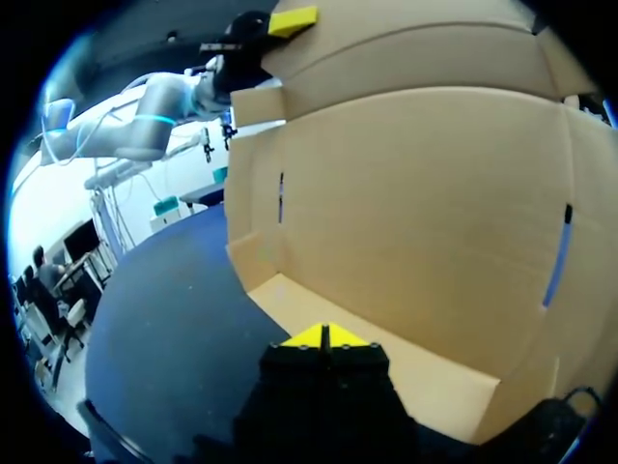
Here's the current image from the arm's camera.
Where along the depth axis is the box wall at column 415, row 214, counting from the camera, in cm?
8.8 cm.
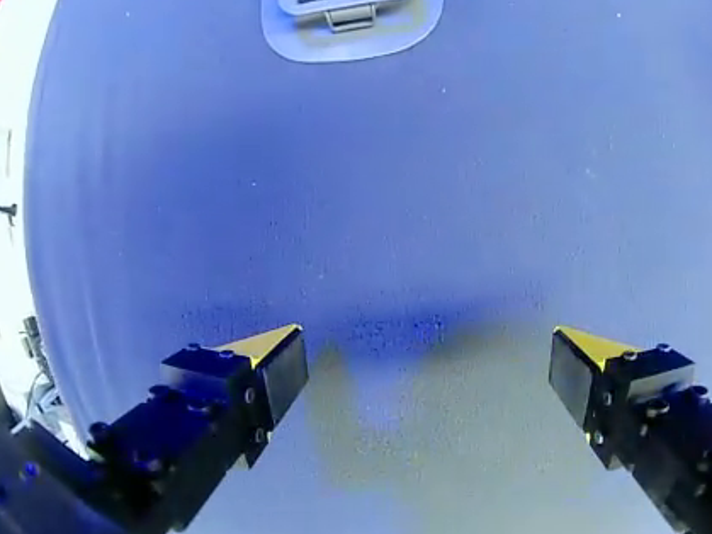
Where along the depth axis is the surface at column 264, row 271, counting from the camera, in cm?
14.5 cm.
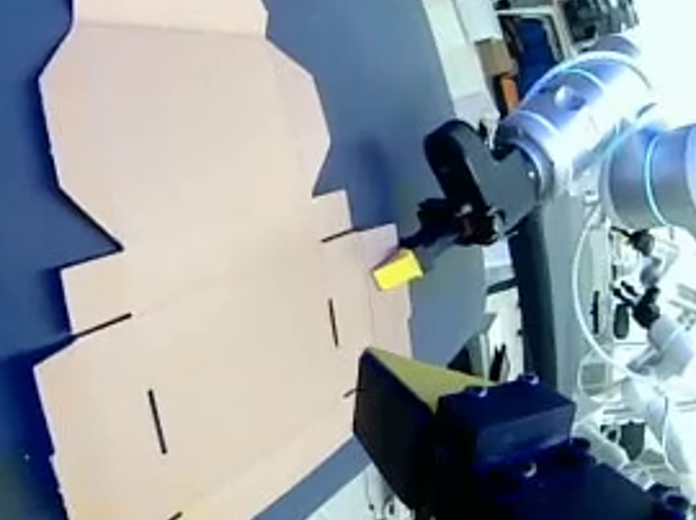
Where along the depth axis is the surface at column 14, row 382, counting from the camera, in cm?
22.7 cm.
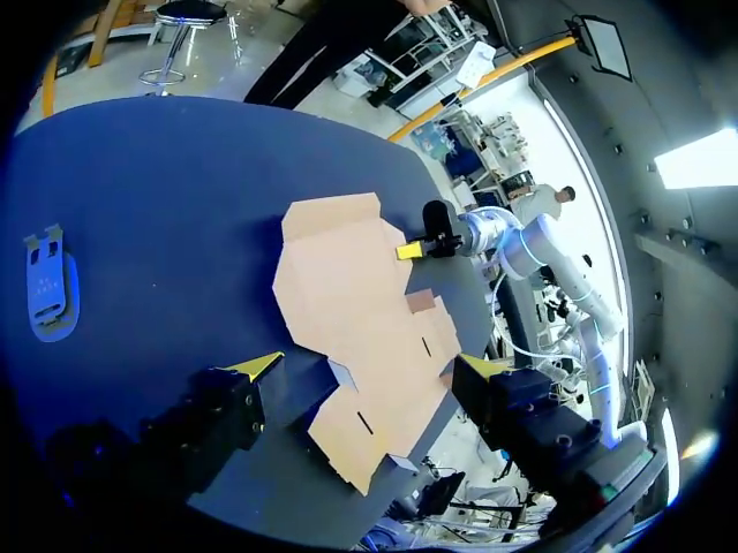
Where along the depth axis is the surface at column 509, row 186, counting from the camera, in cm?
360.3 cm.
